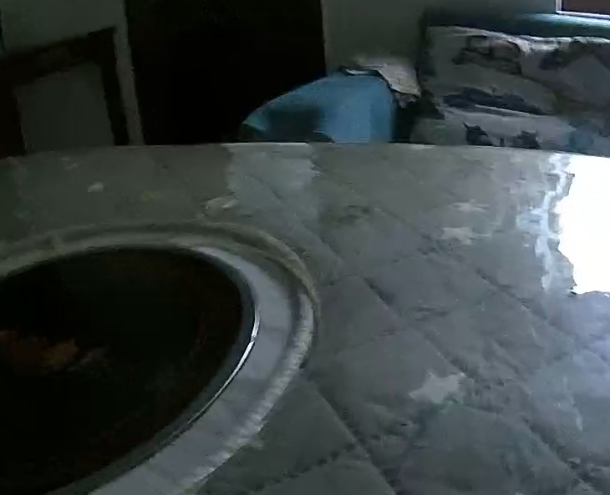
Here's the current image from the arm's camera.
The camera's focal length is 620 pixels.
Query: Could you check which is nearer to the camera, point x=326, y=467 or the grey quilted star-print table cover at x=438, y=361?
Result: point x=326, y=467
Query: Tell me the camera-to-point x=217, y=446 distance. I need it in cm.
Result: roughly 21.5 cm
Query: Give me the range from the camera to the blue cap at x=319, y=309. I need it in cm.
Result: I can't tell, because I don't see any blue cap.
